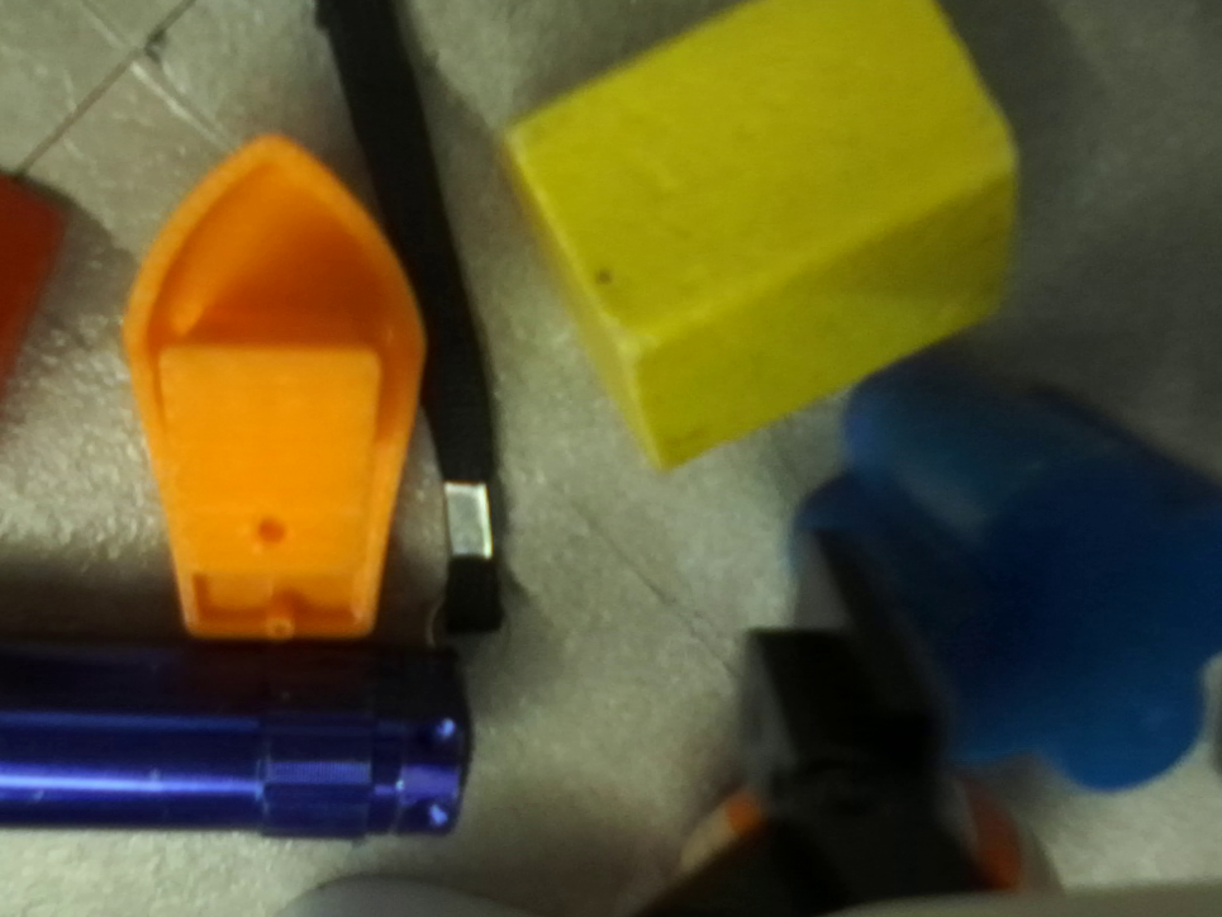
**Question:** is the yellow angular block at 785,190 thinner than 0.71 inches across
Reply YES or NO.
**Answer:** NO.

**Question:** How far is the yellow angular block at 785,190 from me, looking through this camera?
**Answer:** It's 4.8 inches away.

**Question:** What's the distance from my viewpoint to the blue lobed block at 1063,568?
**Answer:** It's about 5.4 inches away.

